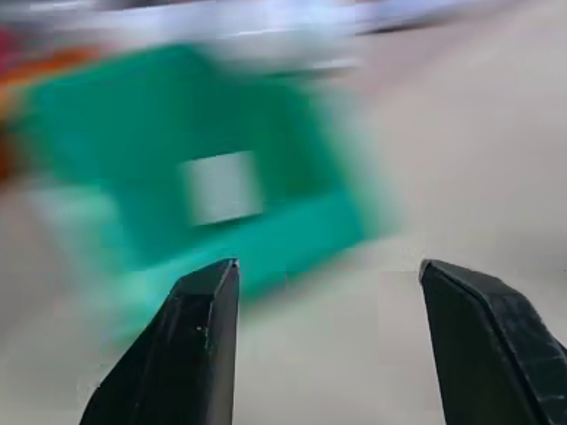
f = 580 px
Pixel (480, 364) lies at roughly 2.9 inches from the camera.
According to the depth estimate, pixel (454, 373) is 3.3 inches from the camera.
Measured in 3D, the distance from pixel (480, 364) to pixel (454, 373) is 0.5 inches.
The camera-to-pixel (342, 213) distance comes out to 9.5 inches.
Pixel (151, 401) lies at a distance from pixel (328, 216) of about 7.1 inches.
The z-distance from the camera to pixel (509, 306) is 3.0 inches.
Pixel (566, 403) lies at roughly 2.4 inches from the camera.
